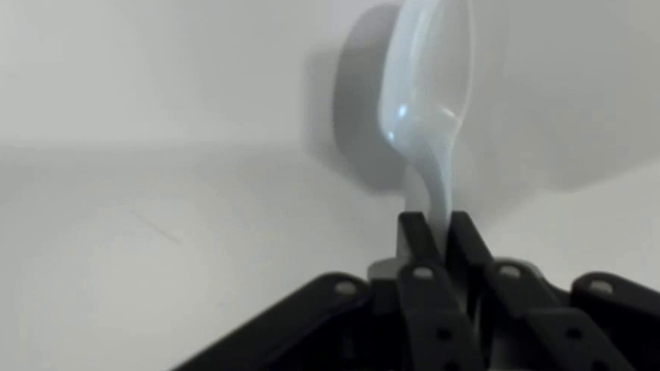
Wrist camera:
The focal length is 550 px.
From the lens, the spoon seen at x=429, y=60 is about 0.170 m away.
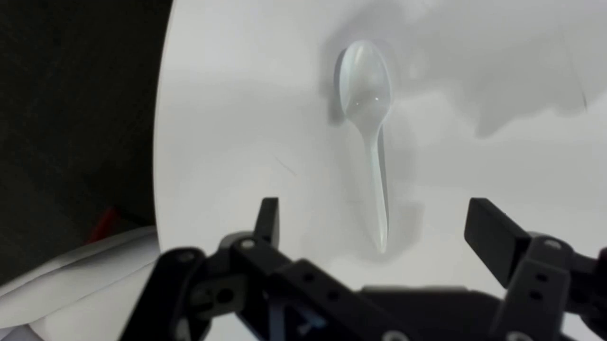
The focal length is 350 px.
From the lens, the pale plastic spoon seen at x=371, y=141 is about 0.228 m away.
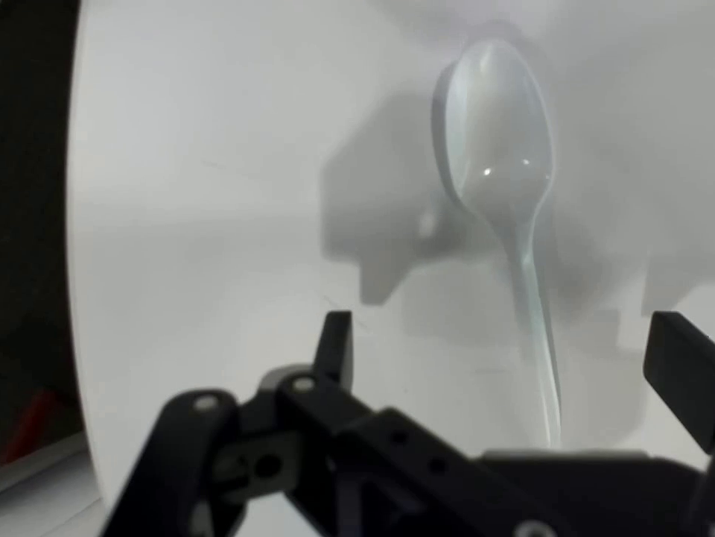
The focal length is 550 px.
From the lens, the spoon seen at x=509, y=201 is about 0.169 m away.
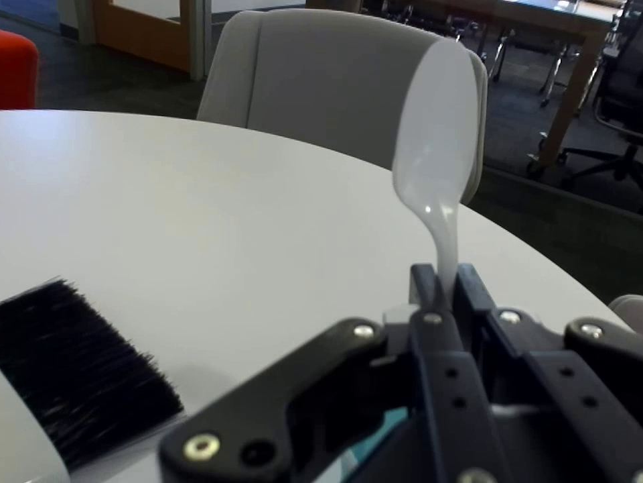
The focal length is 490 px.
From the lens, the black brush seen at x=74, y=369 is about 0.277 m away.
